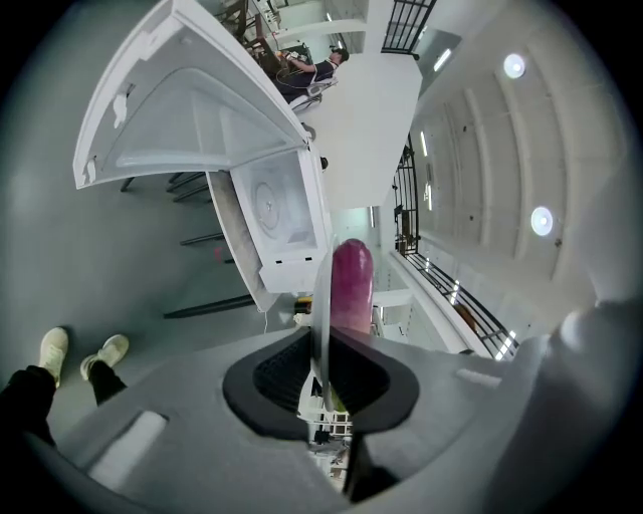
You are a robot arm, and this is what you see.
> Going by depth from the camera, is the point at (219, 142) the nearer one relative to the eggplant? (Y/N)
(Use "unknown" if it's out of view.)
N
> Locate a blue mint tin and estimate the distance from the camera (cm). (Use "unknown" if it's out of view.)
unknown
